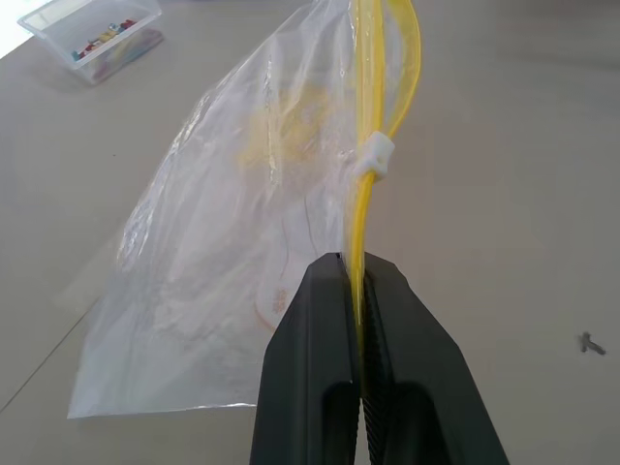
Estimate how far the surface at (131, 378) lies from the surface at (119, 46) in the physical scene. Give it in cm.

The distance is about 32.3 centimeters.

i need the depth for the surface at (461, 356)
Give it in cm.

That's 6.4 centimeters.

Who's closer to the camera, the surface at (139, 407) or the surface at (138, 58)?

The nearer one is the surface at (139, 407).

Say whether the surface at (131, 378) is located less than 20 centimeters from the camera that shot this.

yep

Is the surface at (367, 335) nearer to the camera than the surface at (119, 46), or the other way round?

The surface at (367, 335) sits closer.

For this image, determine the depth of the surface at (118, 431). Give it in cm.

The camera is 15.4 centimeters from the surface at (118, 431).

Can you estimate how far the surface at (139, 407) is from the surface at (367, 335) in cm?

They're about 13.1 centimeters apart.

